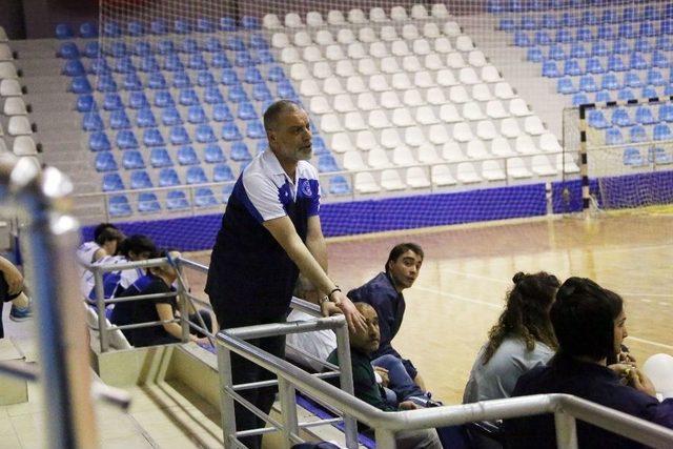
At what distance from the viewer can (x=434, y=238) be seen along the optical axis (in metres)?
14.6

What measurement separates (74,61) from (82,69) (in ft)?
0.66

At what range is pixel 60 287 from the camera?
23.5 inches

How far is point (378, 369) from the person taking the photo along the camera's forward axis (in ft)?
15.4

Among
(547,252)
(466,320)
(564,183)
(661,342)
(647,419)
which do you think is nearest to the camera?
(647,419)

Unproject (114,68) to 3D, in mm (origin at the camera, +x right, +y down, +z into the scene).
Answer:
(-3776, -2642, 17328)

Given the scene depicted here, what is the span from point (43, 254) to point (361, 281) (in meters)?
10.3

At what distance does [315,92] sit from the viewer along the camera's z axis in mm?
18047

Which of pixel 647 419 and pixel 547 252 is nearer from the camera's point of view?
pixel 647 419

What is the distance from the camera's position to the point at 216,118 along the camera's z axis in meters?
17.2

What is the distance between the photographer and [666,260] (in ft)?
35.9

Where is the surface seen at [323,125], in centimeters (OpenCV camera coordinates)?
(-23, -171, 1761)

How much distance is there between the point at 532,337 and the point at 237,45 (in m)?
15.0

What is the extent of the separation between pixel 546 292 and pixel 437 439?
61 centimetres

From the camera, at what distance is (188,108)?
56.7 ft

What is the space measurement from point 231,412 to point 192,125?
14.1 metres

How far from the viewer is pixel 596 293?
2.51 metres

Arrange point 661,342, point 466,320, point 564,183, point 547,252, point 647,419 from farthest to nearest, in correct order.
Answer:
point 564,183, point 547,252, point 466,320, point 661,342, point 647,419

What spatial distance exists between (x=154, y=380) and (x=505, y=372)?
3.07 metres

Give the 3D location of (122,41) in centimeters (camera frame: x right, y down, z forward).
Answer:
(-369, -316, 1761)

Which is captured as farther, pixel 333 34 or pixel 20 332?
pixel 333 34

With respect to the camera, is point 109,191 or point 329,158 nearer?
point 109,191

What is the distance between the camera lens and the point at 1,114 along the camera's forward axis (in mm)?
16172
